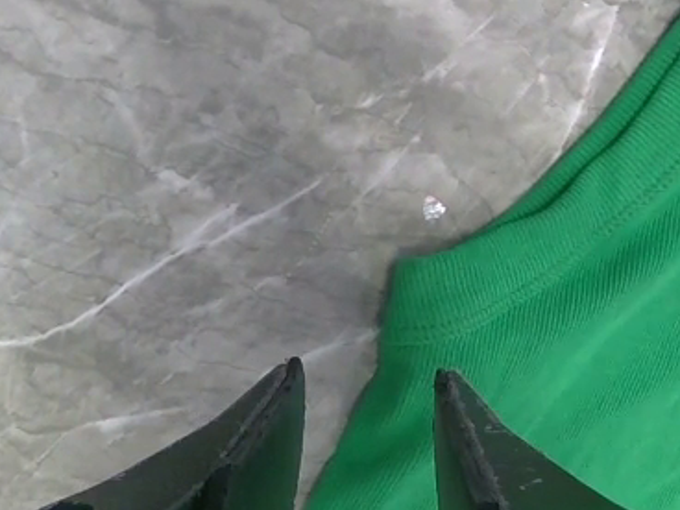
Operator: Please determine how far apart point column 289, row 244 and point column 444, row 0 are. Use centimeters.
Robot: Best guess: 7.2 cm.
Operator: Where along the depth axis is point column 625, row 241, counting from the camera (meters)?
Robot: Roughly 0.218 m from the viewpoint.
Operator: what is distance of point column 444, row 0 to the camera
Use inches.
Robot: Looks like 7.1 in.
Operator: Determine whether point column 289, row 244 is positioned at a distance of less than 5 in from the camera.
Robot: No
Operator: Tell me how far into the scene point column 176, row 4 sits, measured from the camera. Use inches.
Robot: Its depth is about 6.4 in.
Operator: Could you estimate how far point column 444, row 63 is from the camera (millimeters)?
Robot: Somewhere near 187 mm.
